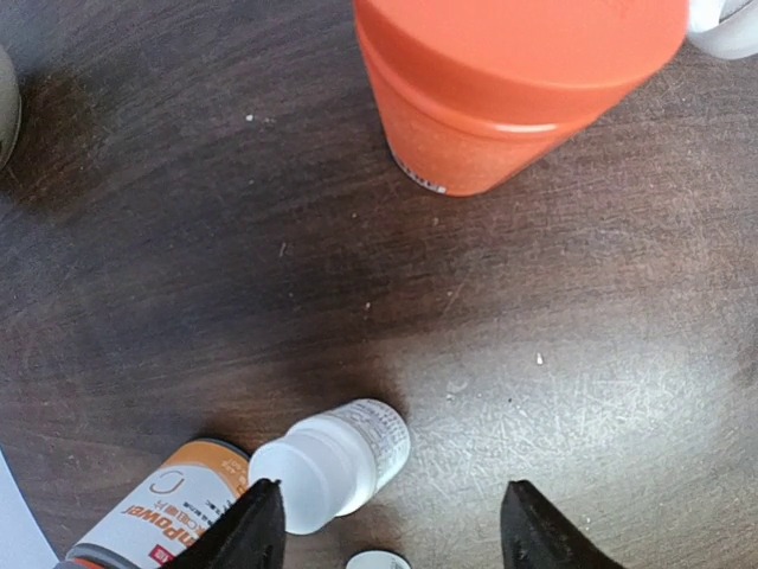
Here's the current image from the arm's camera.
Q: With the photo rotated by two full turns, is the orange bottle at x=482, y=83 to the left or right of the small white bottle at x=340, y=455?
A) right
B) left
A: A
Q: Measuring horizontal pixel position from the image's left edge, is the orange bottle at x=482, y=83 farther from that edge than the small white bottle at x=340, y=455?
A) no
B) yes
A: B
Q: With scissors working down from the picture's top, which of the small white bottle at x=340, y=455 or the orange bottle at x=482, y=83 do they reach first?
A) the small white bottle
B) the orange bottle
A: B
Q: Which of the small white bottle at x=340, y=455 or the orange bottle at x=482, y=83 would a ball rolled straight from the camera at constant speed take longer to hit, if aimed at each in turn?
A) the small white bottle
B) the orange bottle
A: A
